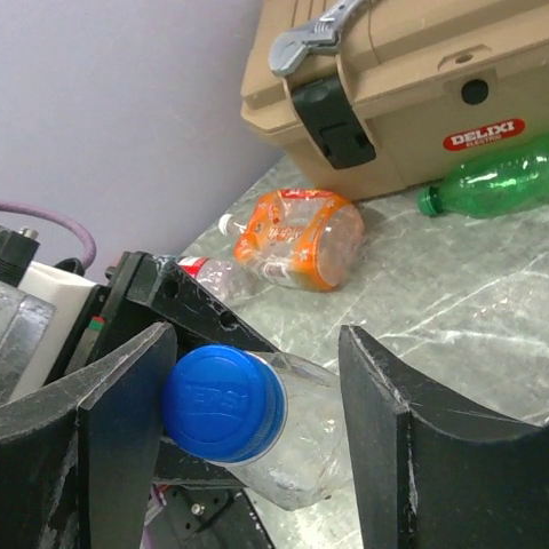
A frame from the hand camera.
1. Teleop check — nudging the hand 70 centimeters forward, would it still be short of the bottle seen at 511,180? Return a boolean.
False
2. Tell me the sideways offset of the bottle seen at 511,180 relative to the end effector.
23.6 centimeters to the right
